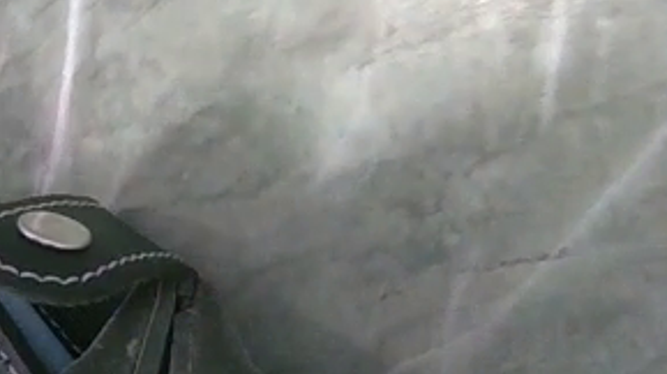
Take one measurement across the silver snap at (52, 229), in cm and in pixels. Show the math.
Physical size ≈ 1.1 cm
Endpoints: (17, 218), (89, 242)
Size in the image = √((89 − 17)² + (242 − 218)²) = 76 px
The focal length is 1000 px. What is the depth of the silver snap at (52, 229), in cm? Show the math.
Depth = focal length × physical size / size in the image = 1000 × 1.1 / 76 = 14.5 cm
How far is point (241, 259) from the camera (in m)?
0.15
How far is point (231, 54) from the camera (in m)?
0.14
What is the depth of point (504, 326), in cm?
12.6
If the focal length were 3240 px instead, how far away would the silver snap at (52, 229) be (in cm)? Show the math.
Depth = focal length × physical size / size in the image = 3240 × 1.1 / 76 = 46.9 cm
